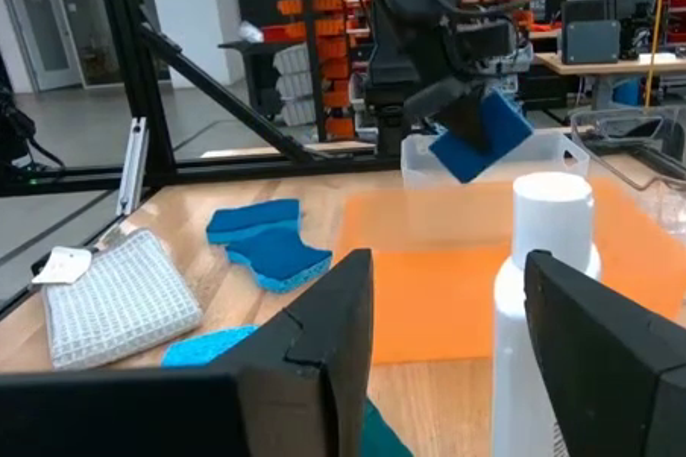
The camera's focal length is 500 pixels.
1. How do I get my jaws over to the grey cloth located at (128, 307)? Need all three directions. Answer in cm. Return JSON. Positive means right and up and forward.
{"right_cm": -24, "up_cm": -18, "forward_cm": 24}
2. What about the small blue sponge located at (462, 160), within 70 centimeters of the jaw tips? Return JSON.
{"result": true}
